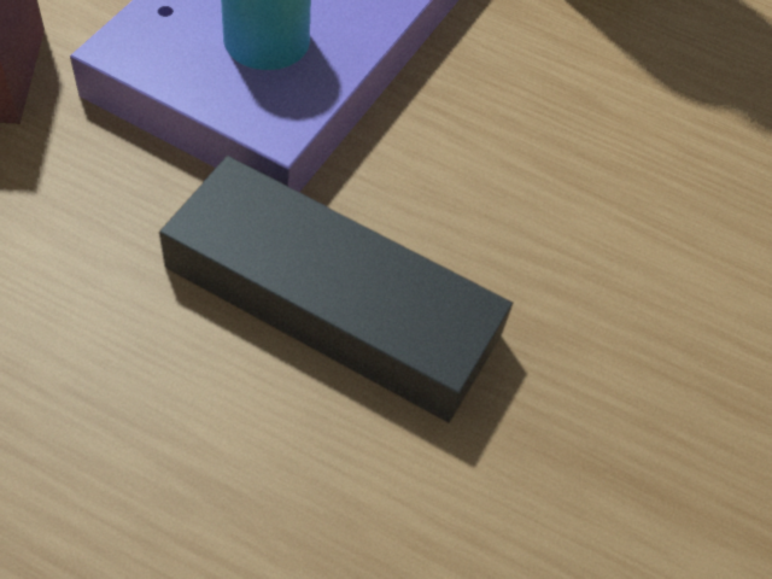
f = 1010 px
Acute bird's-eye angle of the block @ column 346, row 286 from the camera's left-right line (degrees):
30
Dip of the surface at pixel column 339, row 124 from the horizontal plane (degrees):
90
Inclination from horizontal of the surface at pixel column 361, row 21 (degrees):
0
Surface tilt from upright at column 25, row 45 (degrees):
0
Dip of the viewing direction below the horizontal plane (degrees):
56
